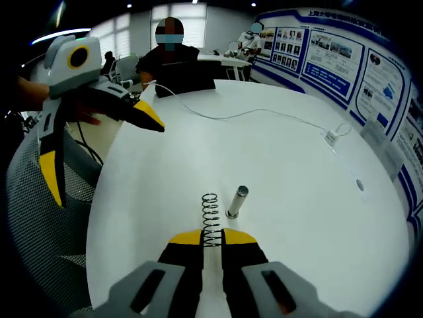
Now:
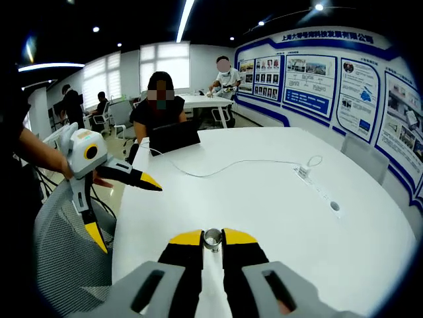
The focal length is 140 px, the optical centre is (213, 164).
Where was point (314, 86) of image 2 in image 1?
[336, 66]
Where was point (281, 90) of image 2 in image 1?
[301, 62]
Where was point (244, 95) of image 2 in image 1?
[261, 61]
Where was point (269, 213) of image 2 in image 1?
[299, 173]
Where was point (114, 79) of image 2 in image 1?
[122, 39]
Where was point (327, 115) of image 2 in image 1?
[346, 98]
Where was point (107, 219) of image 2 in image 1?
[91, 166]
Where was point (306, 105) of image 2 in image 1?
[325, 82]
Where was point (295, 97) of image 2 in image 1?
[316, 72]
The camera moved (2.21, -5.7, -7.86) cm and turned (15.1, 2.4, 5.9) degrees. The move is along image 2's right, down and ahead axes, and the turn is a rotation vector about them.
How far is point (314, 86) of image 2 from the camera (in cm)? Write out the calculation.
In image 1: (336, 66)
Lens distortion: too large to triangulate
Depth ≈ 155.5 cm
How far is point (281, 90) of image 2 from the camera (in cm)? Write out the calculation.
In image 1: (301, 62)
Lens distortion: too large to triangulate
Depth ≈ 234.0 cm
